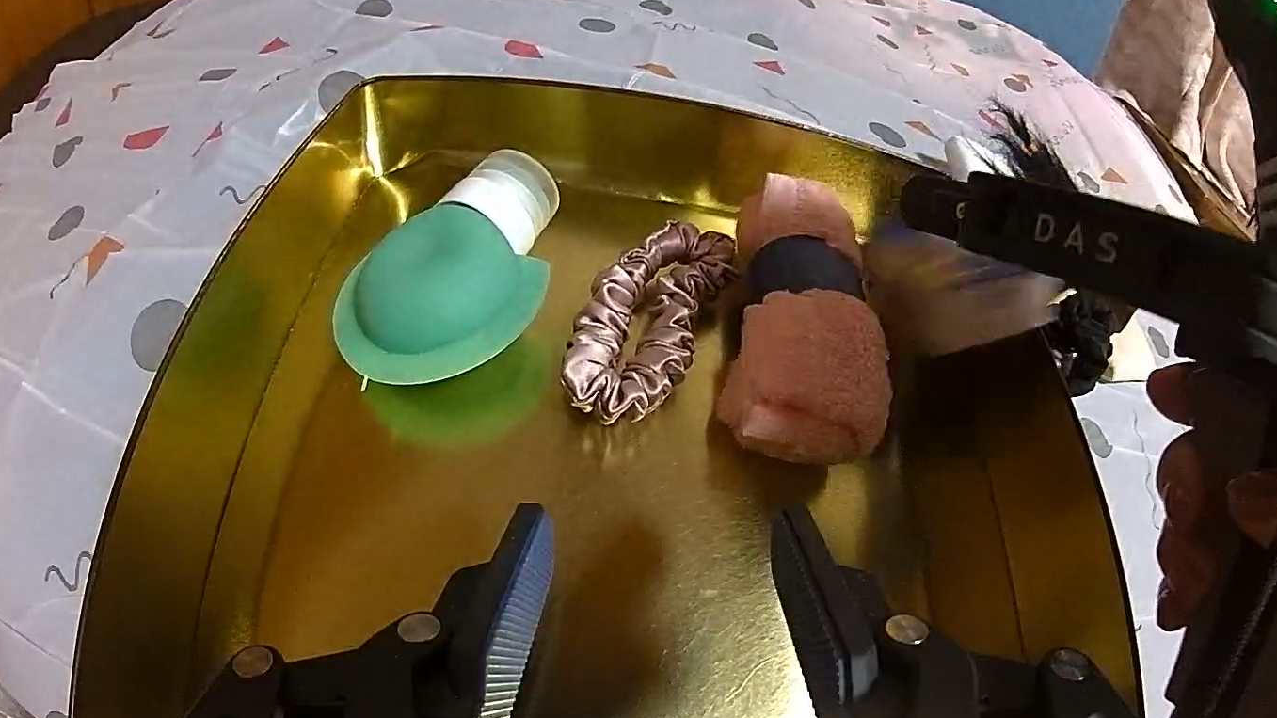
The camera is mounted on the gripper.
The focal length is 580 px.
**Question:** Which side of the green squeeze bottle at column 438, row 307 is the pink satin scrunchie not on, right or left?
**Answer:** Left.

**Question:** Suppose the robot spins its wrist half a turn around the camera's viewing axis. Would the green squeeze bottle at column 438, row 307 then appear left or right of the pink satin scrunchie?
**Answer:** Right.

